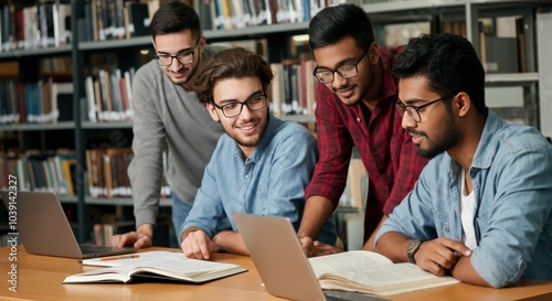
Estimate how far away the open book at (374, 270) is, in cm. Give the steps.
Endpoints: (309, 263), (459, 282)
True size: about 32.9 cm
Size in the image = sqrt((459 - 309)^2 + (282 - 263)^2) = 151 px
Focal length: about 930 px
Depth = focal length * true size / size in the image = 930 * 32.9 / 151 = 202.6 cm
